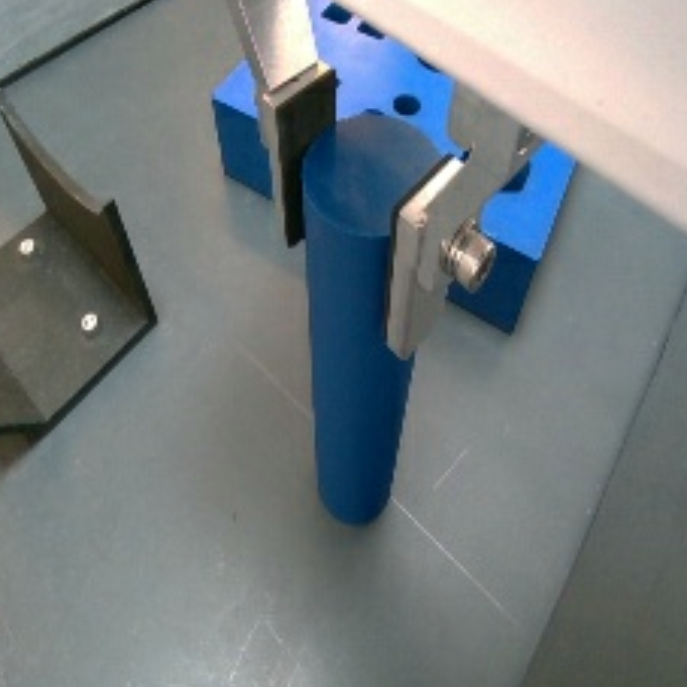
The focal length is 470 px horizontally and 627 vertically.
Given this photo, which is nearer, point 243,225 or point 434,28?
point 434,28

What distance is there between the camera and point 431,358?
0.286m

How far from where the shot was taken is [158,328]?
0.295 m

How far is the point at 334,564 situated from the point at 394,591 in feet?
0.101

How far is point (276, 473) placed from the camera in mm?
252

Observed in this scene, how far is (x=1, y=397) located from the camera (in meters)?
0.250

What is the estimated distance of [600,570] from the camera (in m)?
0.213

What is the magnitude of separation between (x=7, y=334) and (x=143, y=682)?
7.26 inches

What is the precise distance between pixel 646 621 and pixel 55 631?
0.258 m

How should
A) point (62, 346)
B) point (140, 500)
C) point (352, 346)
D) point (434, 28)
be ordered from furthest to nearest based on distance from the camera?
point (62, 346) > point (140, 500) > point (352, 346) > point (434, 28)

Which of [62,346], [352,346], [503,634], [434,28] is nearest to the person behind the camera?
[434,28]

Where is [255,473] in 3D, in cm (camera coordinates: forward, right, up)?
(25.2, -4.7, -5.3)

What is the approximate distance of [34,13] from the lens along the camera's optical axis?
42.6 cm

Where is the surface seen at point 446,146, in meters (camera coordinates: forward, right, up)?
(0.304, 0.065, 0.094)

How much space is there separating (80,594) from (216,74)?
34.0 cm

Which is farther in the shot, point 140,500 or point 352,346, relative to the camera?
point 140,500

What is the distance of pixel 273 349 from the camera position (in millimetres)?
289

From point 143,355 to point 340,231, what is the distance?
0.204m

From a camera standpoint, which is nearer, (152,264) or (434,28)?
(434,28)

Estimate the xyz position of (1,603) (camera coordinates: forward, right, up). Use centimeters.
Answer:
(22.0, -16.5, -9.4)

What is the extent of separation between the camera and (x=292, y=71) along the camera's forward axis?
12.7 cm

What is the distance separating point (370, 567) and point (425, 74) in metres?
0.256

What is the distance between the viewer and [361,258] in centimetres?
12.8
